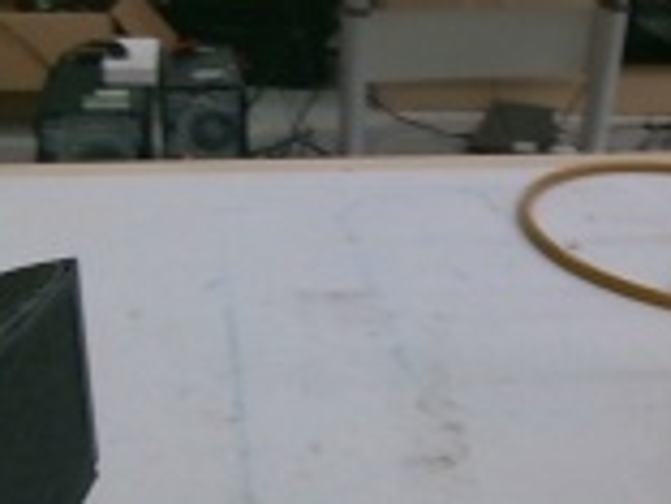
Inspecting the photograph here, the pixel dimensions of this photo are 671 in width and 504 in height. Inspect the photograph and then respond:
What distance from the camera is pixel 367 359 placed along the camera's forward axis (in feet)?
1.00

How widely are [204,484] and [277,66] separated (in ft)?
8.82

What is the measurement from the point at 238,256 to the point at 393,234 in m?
0.07

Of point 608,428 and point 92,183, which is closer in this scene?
point 608,428

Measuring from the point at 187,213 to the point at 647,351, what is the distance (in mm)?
201

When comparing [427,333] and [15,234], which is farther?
[15,234]

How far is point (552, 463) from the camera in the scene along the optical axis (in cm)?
25.8

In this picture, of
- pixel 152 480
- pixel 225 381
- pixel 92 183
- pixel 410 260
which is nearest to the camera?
pixel 152 480

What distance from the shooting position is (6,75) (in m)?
2.41

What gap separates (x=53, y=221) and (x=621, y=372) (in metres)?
0.24

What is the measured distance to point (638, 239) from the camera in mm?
396

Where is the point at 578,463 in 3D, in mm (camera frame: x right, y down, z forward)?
(68, 59, 258)

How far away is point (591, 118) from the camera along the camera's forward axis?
6.750 ft

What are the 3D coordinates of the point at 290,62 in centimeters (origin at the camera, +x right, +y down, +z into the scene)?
(-13.4, -57.2, 285.0)

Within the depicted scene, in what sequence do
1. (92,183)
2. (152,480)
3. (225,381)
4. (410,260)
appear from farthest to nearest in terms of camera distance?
(92,183)
(410,260)
(225,381)
(152,480)

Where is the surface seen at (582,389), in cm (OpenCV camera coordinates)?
(7.8, 4.3, 29.1)

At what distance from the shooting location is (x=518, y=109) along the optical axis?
2.62 metres

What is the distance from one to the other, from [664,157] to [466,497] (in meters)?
0.31

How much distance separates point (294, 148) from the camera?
2321 mm

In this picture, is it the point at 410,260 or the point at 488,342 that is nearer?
the point at 488,342

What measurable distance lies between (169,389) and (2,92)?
7.664ft

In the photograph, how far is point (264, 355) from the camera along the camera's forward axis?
0.31 m

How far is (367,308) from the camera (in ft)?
1.10
